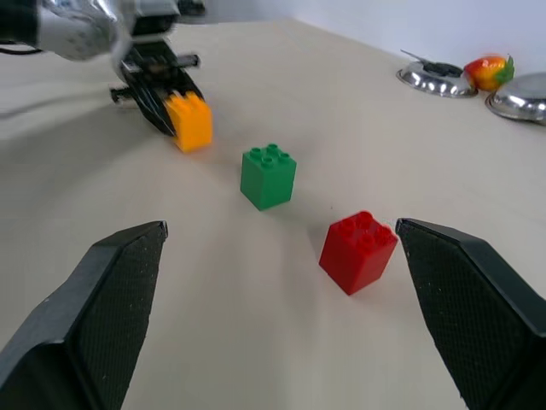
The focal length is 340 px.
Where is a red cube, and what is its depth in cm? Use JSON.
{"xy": [357, 251], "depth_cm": 19.0}
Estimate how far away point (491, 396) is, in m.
0.063
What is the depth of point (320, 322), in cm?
19.7
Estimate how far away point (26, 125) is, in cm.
33.9
